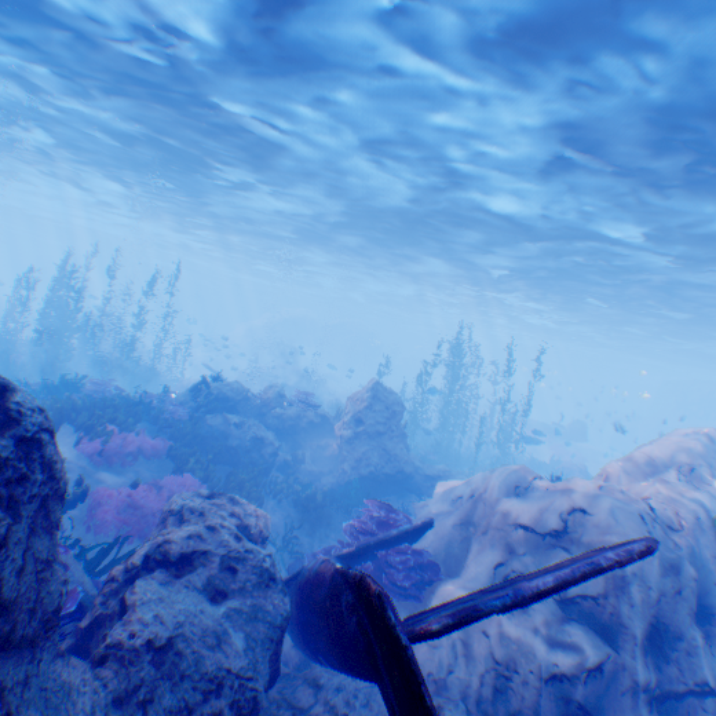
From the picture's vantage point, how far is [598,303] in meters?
30.7

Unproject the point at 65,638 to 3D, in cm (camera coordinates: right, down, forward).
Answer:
(-327, 312, 505)

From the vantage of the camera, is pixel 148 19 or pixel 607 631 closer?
pixel 607 631

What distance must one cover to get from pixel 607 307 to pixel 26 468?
34.5 meters

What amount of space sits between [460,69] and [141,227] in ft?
132

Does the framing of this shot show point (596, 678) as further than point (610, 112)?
No

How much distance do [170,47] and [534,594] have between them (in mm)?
15183

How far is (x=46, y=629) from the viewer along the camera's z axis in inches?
151

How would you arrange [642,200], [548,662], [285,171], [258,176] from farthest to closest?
[258,176]
[285,171]
[642,200]
[548,662]

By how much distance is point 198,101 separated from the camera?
1475 centimetres

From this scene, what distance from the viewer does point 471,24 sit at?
8.90 metres

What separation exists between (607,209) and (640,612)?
14.1 metres

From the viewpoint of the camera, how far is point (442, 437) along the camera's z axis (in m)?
26.7

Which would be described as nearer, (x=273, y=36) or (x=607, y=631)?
(x=607, y=631)

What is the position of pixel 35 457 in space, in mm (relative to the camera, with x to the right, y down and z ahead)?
(-3067, 936, 4212)

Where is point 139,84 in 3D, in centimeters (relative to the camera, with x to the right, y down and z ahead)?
(-743, -933, 1453)

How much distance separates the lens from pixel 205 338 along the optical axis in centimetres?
3479

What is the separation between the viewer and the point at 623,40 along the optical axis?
334 inches

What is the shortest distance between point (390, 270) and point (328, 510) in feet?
80.1

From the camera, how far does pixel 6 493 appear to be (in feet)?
12.4

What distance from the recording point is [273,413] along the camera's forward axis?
686 inches

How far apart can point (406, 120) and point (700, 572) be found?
42.2 feet

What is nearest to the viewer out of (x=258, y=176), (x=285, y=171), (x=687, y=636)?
(x=687, y=636)
